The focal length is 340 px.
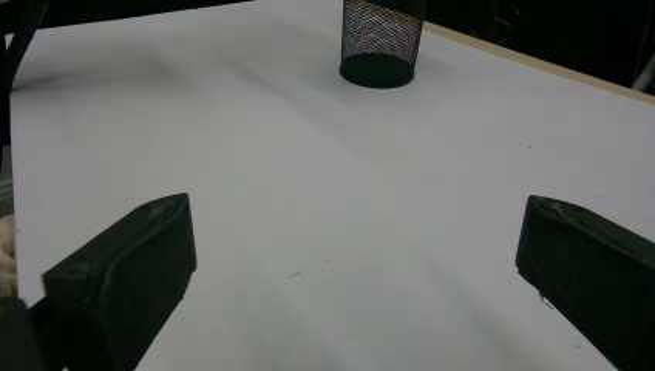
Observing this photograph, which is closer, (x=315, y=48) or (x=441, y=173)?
(x=441, y=173)

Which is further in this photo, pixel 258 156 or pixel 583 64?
pixel 583 64

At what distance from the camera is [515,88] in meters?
0.35

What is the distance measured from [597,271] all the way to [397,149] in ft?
0.67

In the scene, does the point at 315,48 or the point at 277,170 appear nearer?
the point at 277,170

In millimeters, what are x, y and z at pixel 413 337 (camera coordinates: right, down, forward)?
(40, 71, 155)

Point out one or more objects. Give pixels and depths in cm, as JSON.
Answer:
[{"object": "cup", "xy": [382, 42], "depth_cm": 32.0}]

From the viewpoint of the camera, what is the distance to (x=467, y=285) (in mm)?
176

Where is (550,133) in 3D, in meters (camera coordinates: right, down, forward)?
(0.192, -0.044, 0.286)

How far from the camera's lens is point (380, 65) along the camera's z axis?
0.33 meters

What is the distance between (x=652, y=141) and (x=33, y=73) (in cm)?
60.7

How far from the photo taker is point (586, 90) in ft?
1.14

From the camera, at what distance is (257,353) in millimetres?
149

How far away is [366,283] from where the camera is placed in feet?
0.58

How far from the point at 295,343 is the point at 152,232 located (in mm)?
107

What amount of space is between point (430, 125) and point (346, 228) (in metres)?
0.14

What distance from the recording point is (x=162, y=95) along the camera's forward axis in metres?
0.33

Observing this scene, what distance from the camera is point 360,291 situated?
17.3 centimetres
